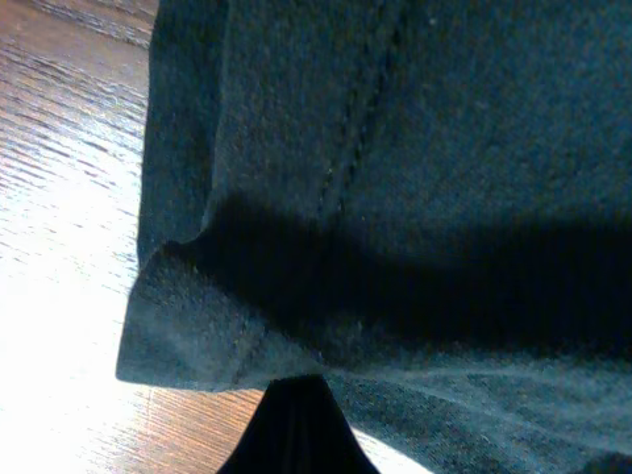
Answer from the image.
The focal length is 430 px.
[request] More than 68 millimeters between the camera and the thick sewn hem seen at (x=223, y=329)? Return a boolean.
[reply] true
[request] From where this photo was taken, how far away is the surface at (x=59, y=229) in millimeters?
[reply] 94
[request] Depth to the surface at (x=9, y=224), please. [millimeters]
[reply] 96
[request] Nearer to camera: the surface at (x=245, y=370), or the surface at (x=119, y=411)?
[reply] surface at (x=245, y=370)
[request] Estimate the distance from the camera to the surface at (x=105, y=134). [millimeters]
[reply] 79
